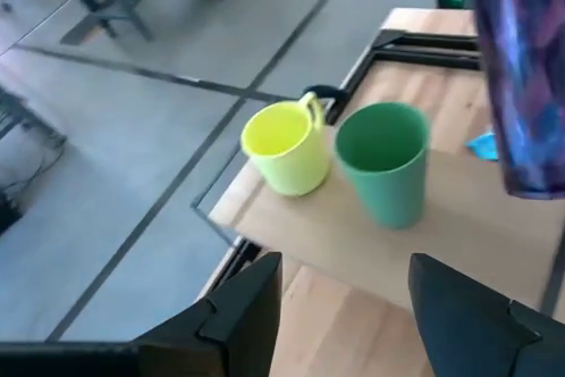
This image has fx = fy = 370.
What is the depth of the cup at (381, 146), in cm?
38.2
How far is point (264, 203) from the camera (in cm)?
48.4
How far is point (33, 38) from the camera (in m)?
3.97
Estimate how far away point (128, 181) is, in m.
2.26
